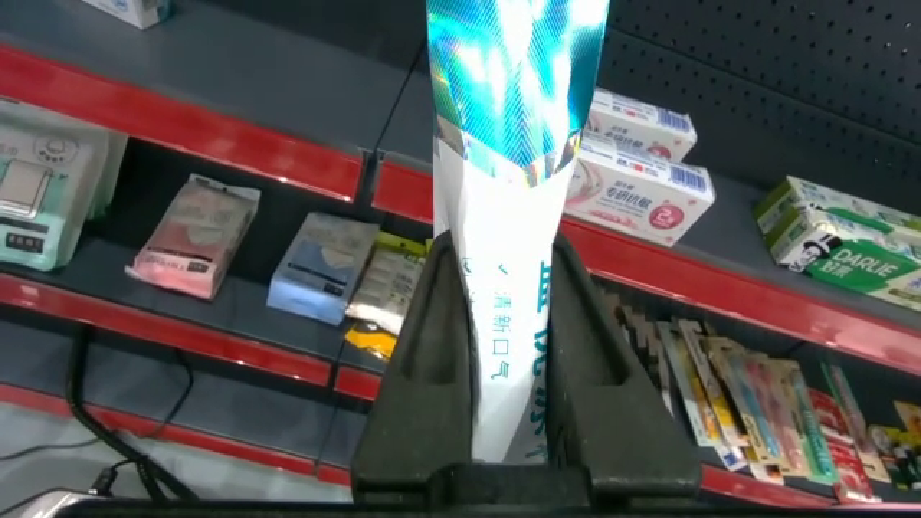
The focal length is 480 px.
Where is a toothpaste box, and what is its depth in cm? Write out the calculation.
Position in the image: (641, 194)
Endpoints: (628, 232), (653, 154)
Size in the image = √((653 - 628)² + (232 - 154)²) = 82 px
Real size ≈ 6.9 cm
Depth = focal length × real size / size in the image = 480 × 6.9 / 82 = 40.4 cm
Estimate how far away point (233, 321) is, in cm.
73.5
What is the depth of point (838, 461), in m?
0.832
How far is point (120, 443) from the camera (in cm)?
104.5
